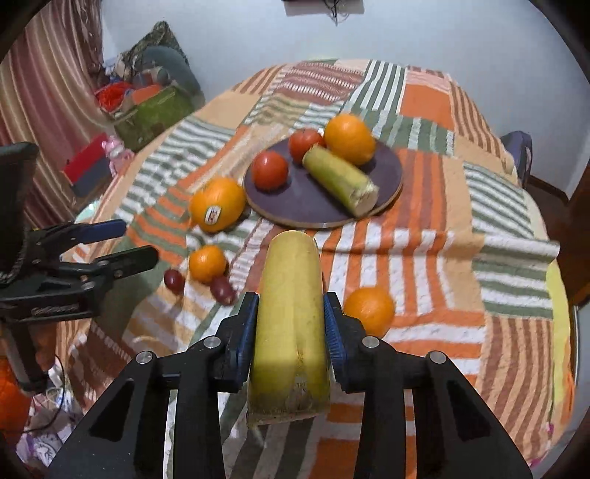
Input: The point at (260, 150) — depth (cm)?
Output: 33.1 cm
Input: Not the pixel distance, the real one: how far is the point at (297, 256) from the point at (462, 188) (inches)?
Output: 9.6 in
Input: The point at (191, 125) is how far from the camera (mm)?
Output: 394 mm
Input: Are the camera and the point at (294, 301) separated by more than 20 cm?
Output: nope
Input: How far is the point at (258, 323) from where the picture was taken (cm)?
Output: 9.7 cm
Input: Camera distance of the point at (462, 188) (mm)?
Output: 216 mm
